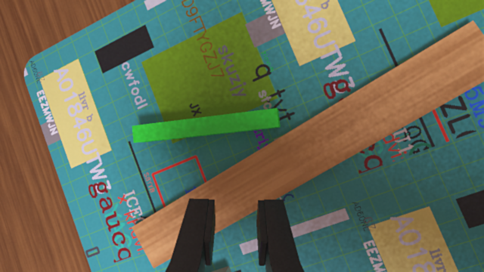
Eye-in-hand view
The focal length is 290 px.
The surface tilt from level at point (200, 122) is 0 degrees.
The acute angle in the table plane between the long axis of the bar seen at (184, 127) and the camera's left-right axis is 6 degrees.
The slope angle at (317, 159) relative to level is 0 degrees.
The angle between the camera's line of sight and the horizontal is 79 degrees.
